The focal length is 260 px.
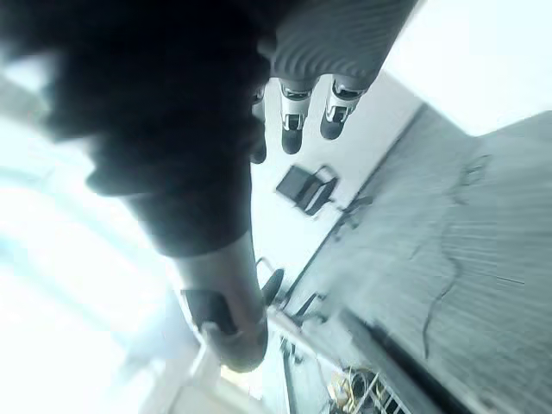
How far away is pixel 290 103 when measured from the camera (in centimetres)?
17.0

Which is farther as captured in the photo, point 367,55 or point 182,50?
point 367,55

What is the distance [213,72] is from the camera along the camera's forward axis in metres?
0.046

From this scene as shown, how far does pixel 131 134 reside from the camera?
45mm

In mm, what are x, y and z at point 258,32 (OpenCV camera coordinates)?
(-3, -39, 54)

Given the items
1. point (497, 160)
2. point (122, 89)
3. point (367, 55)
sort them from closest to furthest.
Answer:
point (122, 89) < point (367, 55) < point (497, 160)

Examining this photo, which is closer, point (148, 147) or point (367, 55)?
point (148, 147)

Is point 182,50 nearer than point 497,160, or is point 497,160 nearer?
point 182,50

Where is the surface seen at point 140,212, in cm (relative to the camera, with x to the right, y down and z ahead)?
(-2.7, -0.1, 5.4)

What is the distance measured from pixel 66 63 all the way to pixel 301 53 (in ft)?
0.216

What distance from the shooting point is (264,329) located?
80 millimetres

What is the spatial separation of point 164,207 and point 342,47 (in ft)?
0.231

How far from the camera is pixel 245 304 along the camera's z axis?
0.070 meters

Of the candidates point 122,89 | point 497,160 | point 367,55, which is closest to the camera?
point 122,89

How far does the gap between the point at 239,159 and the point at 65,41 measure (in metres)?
0.033

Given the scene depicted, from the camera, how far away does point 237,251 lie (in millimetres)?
64

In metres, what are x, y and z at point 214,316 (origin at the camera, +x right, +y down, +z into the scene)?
(-0.015, 0.026, 0.068)

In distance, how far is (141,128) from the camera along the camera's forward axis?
4.5cm

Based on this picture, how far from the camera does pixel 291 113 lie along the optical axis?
0.599ft

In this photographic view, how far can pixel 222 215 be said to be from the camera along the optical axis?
5.7 centimetres

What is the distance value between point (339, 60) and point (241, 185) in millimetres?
62

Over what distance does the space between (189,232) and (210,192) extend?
10mm
